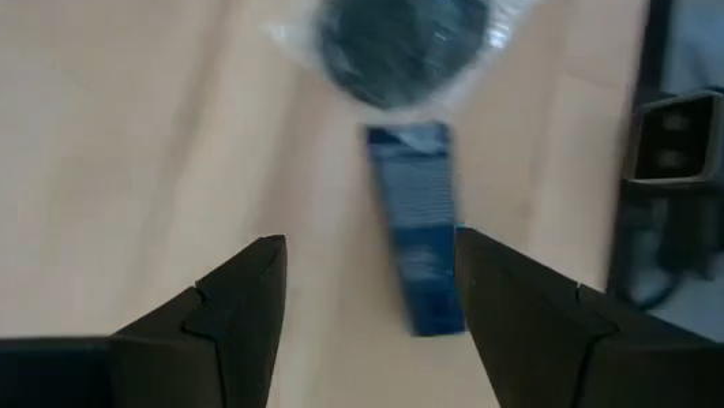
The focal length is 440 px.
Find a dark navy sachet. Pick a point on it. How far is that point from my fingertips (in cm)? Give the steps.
Where the fingertips would meet: at (367, 244), depth ≈ 11.0 cm
Dark navy sachet: at (416, 224), depth ≈ 20.3 cm
Forward = object depth - fingertip depth = 20.3 - 11.0 = 9.3 cm
Right of the fingertips ≈ 3.1 cm
Down from the fingertips ≈ 0.7 cm
Distance = √(forward² + right² + down²) = √(9.3² + 3.1² + 0.7²) = 9.8 cm
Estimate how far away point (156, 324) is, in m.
0.062
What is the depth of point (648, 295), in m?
0.232
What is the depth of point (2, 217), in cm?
20.1
